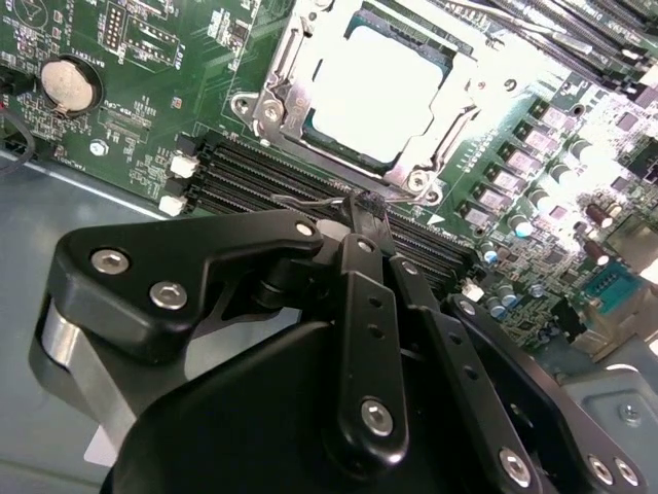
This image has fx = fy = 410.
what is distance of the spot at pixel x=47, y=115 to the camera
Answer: 17.6 cm.
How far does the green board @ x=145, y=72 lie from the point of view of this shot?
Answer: 16.4 cm.
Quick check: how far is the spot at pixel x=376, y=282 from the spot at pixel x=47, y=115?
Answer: 16.7 cm.
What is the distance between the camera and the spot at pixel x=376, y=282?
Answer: 10.2 cm.
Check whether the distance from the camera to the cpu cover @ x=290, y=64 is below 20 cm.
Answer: Yep.
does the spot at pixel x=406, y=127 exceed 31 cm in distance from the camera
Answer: Nope.
